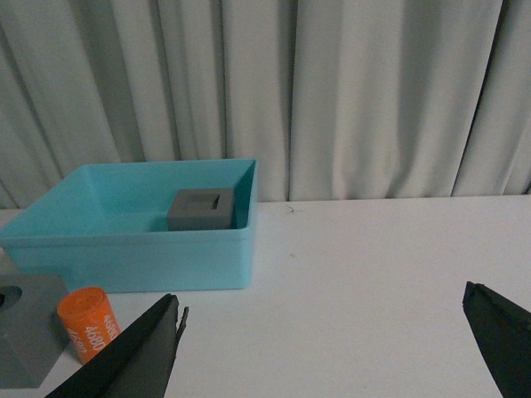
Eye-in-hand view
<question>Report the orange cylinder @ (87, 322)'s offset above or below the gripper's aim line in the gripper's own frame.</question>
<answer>Shift 0.193 metres down.</answer>
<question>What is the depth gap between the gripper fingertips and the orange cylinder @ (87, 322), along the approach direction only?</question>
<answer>Around 0.172 metres to go.</answer>
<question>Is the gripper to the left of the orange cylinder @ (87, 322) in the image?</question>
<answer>No</answer>
